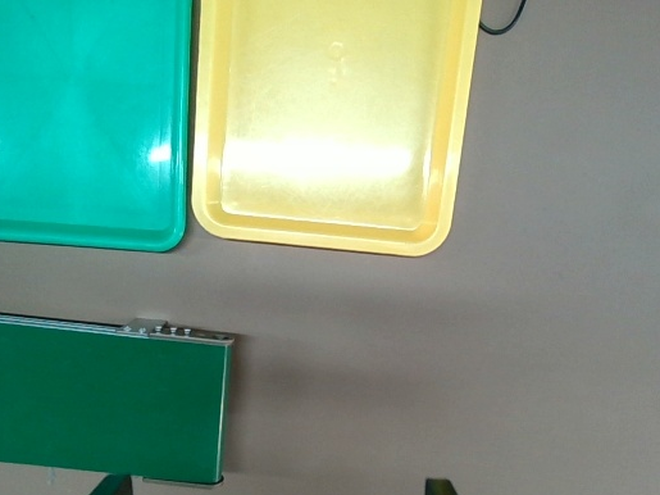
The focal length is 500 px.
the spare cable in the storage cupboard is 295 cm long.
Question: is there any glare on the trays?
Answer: yes, bright reflections on both

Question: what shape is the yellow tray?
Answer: a rectangle with rounded corners

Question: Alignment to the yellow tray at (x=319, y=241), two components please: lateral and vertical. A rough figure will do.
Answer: Right by 1 inch and up by 4 inches

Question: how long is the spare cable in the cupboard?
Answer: 295 cm

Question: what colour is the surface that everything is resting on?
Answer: the surface is a greyish brown.

